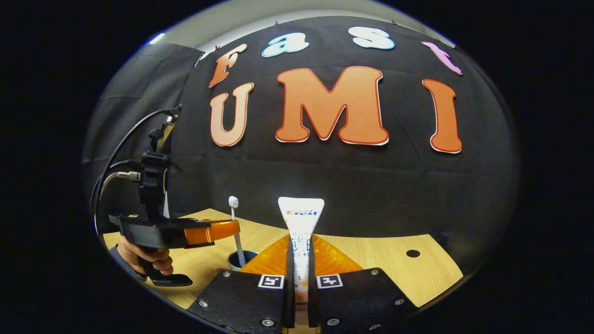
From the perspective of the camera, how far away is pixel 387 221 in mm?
388

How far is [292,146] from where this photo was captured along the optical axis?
17.78 inches

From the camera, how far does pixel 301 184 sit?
46.5cm

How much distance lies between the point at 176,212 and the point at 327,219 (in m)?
0.85

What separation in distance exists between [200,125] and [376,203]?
0.84 metres

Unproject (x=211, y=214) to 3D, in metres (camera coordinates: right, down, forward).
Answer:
(-0.426, 0.232, 0.606)

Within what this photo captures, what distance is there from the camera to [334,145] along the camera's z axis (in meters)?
0.41

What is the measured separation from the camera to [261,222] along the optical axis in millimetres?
560

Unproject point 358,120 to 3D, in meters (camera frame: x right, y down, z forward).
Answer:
(0.161, -0.160, 0.363)

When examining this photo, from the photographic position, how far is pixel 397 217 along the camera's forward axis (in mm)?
373

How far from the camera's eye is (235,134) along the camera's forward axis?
0.53 m

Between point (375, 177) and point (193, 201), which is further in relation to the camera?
point (193, 201)

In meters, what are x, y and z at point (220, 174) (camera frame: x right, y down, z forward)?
(-0.354, 0.012, 0.602)

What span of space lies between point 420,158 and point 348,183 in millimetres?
238

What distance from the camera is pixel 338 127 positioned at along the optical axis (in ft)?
1.27

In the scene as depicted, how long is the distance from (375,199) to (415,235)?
0.26m

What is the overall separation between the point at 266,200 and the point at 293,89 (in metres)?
0.45

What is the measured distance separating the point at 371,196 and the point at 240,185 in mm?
483

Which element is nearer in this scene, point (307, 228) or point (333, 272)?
point (333, 272)

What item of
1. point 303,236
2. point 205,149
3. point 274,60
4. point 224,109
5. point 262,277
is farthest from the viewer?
point 205,149

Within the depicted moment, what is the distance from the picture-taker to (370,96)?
0.34 m

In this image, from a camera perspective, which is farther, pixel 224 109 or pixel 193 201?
pixel 193 201

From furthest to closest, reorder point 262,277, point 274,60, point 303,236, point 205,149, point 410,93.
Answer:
1. point 205,149
2. point 274,60
3. point 410,93
4. point 303,236
5. point 262,277
